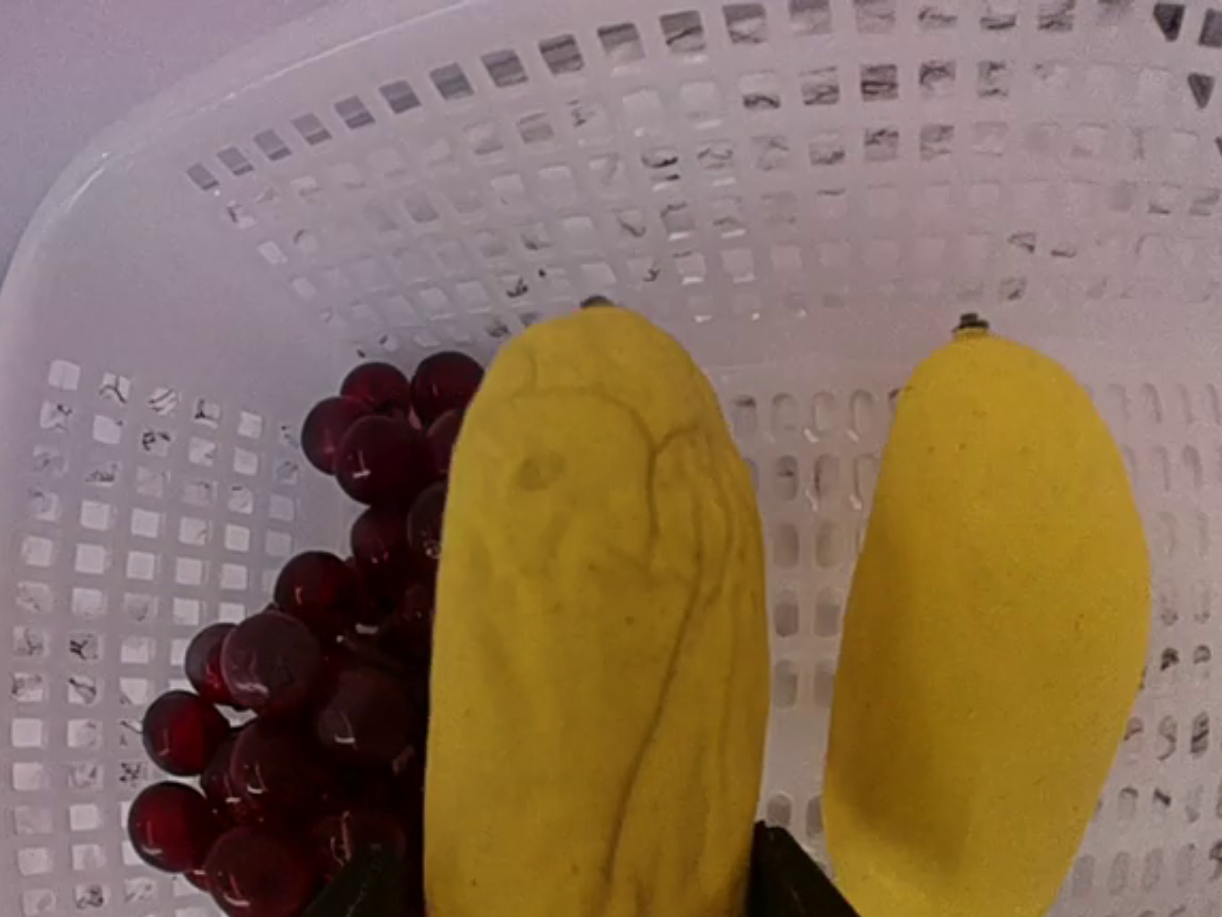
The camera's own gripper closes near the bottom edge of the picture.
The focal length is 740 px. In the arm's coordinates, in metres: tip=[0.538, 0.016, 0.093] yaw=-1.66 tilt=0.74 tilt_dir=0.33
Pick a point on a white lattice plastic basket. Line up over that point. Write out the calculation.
White lattice plastic basket: at (800, 180)
Where the gripper would land: (561, 879)
Offset right in the image ≈ 0.043 m
Offset up in the image ≈ 0.119 m
Image right, in the arm's axes = (cos(yaw), sin(yaw)) = (cos(-1.66), sin(-1.66)) = (-0.089, -0.996)
Image up, in the arm's axes = (-sin(yaw), cos(yaw)) = (0.996, -0.089)
Move = offset right × image right + offset up × image up = 0.043 × (-0.089, -0.996) + 0.119 × (0.996, -0.089) = (0.115, -0.053) m
New position = tip + move = (0.538, 0.016) + (0.115, -0.053) = (0.653, -0.037) m
Length of the move = √(0.115² + (-0.053)²) = 0.127 m
Lined up to begin with (within 0.02 m)? 0.127 ≥ 0.02, so no
